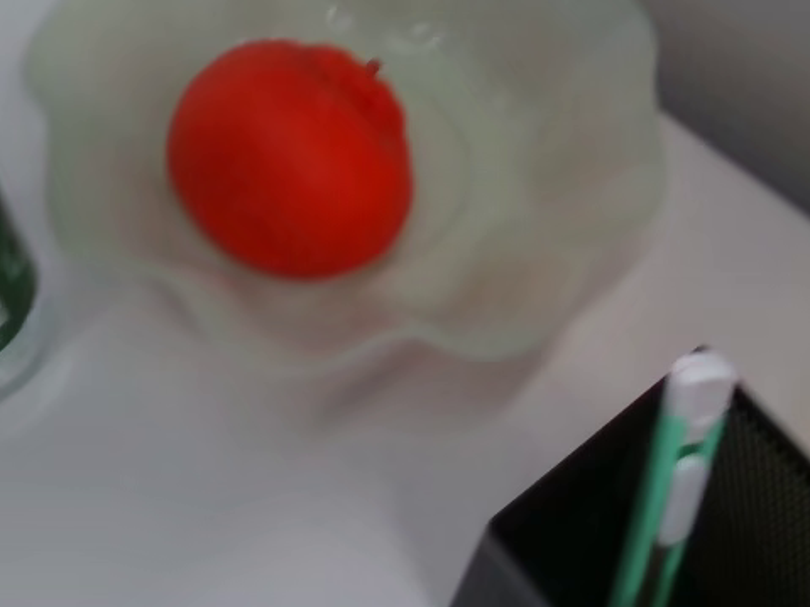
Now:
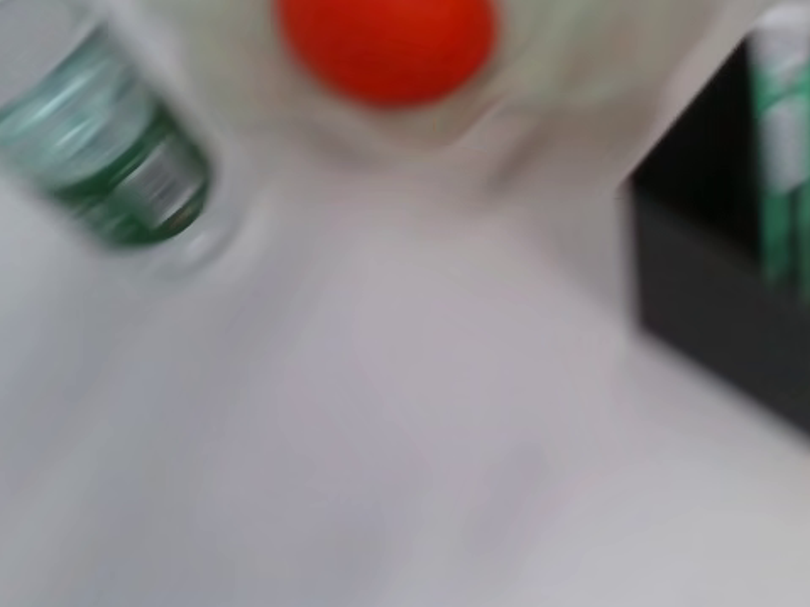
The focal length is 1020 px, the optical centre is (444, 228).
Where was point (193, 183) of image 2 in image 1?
[2, 318]
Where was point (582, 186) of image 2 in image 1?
[440, 421]
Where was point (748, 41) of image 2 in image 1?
[666, 384]
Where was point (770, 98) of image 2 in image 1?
[668, 447]
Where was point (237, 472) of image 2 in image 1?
out of view
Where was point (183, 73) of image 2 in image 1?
[36, 159]
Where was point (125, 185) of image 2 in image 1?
out of view
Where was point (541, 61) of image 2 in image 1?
[433, 266]
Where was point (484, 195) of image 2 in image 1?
[333, 401]
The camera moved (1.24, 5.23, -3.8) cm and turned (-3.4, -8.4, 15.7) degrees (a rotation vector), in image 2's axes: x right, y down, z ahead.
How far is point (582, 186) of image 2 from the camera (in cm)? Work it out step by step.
Same point in image 1: (440, 421)
Lens distortion: small
Without the rotation = (440, 421) rotated by (3.4, 8.4, -15.7) degrees = (633, 335)
Shift in y = 335 - 186 = 149 px
Pixels from centre = 335 - 228 = 107 px
Depth = (focal length × move down - pixels from centre × move ahead) / shift = (1020 × 5.23 - 107 × (-3.8)) / 149 = (5334.6 - (-406.6)) / 149 = 5741.2 / 149 = 38.5 cm
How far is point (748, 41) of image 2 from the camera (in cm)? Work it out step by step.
Same point in image 1: (666, 384)
Lens distortion: small
Without the rotation = (666, 384) rotated by (3.4, 8.4, -15.7) degrees = (853, 240)
Shift in y = 240 - 41 = 199 px
Pixels from centre = 240 - 228 = 12 px
Depth = (focal length × move down - pixels from centre × move ahead) / shift = (1020 × 5.23 - 12 × (-3.8)) / 199 = (5334.6 - (-45.6)) / 199 = 5380.2 / 199 = 27.0 cm
